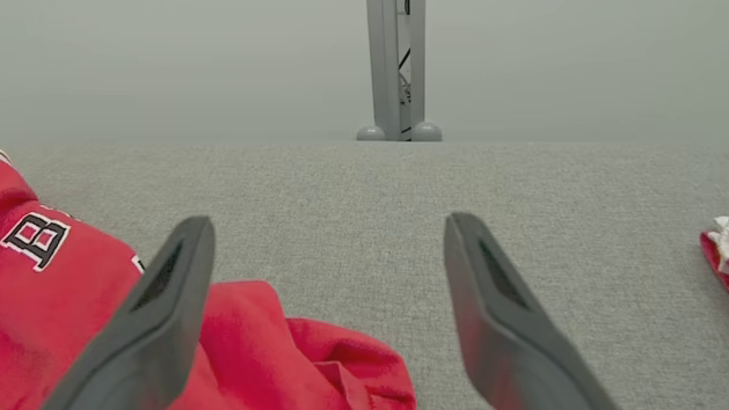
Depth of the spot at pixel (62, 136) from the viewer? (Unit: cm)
83.0 centimetres.
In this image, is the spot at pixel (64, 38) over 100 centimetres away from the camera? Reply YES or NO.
NO.
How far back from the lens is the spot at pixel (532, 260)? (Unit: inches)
12.4 inches.
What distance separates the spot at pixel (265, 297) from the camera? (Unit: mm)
242 millimetres.
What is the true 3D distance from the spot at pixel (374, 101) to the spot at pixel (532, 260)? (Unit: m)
0.471 metres.
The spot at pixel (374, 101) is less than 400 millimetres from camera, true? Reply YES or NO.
NO.
